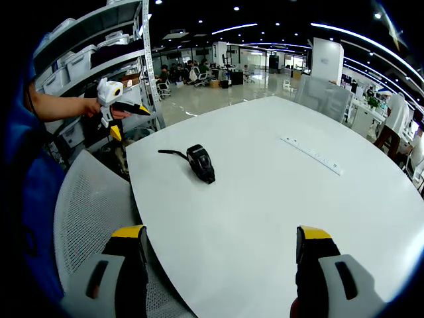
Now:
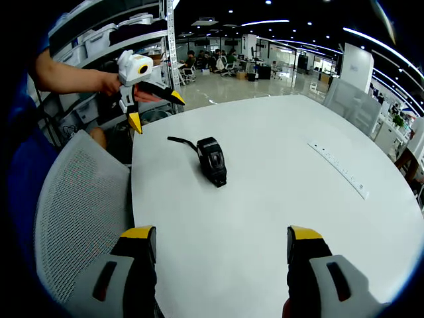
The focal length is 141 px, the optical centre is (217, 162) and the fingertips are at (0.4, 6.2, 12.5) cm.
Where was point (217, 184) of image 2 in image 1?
[208, 181]
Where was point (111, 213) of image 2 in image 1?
[121, 221]
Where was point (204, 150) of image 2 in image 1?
[194, 155]
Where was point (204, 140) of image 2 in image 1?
[192, 147]
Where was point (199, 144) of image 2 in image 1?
[188, 151]
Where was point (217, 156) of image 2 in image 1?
[205, 158]
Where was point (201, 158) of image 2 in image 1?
[192, 163]
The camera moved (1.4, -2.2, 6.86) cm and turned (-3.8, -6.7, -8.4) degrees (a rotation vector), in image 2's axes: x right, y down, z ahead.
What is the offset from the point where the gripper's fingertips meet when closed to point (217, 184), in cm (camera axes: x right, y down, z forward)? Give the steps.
Match in image 1: (208, 181)
Lens distortion: too large to triangulate
Depth: about 31.3 cm
Right of the camera = (x - centre x) * depth / focal length = (217 - 217) * 31.3 / 141 = 0.0 cm
Down from the camera = (y - centre y) * depth / focal length = (184 - 162) * 31.3 / 141 = 4.9 cm
Offset = (right, down, depth) - fingertips = (0.0, 4.9, 31.3) - (0.4, 6.2, 12.5) = (-0.4, -1.3, 18.8) cm
Between the fingers? no
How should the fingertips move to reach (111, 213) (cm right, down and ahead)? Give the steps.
Match in image 1: (121, 221)
Lens distortion: too large to triangulate
Depth: about 23.4 cm
Right of the camera: about -23.6 cm
Down from the camera: about 11.4 cm
Offset = (right, down, depth) - fingertips = (-23.6, 11.4, 23.4) - (0.4, 6.2, 12.5) = (-24.0, 5.2, 10.9) cm
Between the fingers? no
